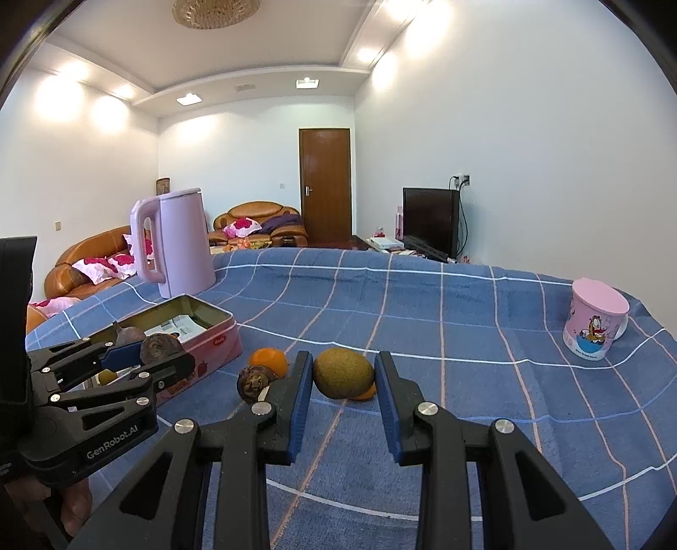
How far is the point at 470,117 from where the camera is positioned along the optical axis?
4.084 feet

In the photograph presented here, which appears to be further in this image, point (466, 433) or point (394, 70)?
point (394, 70)

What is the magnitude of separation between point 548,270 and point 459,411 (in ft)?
3.765

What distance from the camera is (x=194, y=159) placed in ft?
11.554

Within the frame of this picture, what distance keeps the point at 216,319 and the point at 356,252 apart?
0.272 metres

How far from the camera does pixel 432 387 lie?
0.760 ft

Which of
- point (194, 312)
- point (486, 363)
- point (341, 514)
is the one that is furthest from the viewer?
point (194, 312)

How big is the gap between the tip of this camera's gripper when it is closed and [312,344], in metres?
0.189

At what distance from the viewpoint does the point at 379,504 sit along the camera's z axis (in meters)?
0.125

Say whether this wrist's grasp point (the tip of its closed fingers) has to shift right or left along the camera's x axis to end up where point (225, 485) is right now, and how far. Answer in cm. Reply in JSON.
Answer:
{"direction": "left", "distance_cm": 2.8}

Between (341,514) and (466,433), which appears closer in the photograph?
(466,433)

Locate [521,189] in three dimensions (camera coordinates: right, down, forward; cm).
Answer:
(91.6, -51.8, 101.4)

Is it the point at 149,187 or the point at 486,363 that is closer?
the point at 486,363

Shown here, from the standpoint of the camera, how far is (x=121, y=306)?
398 mm

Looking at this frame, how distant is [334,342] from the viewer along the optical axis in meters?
0.311

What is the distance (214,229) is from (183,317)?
156.11 inches

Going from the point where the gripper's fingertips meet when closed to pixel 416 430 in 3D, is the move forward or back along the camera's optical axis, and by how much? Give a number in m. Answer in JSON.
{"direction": "back", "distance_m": 0.060}

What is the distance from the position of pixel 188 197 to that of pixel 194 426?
0.494m

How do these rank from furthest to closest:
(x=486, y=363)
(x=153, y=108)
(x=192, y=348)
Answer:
(x=153, y=108) > (x=486, y=363) > (x=192, y=348)

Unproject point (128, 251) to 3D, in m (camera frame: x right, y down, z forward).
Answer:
(-2.510, -0.473, 2.279)

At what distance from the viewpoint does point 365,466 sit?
15.7cm

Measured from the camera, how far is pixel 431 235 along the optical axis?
69.38 inches

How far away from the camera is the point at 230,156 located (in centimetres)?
366.7

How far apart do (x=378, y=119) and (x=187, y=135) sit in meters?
3.225

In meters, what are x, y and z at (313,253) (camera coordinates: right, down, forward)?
(-0.053, -0.072, 0.493)

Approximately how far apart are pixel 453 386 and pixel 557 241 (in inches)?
43.50

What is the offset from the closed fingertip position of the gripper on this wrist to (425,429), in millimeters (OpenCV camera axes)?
(25, 6, -60)
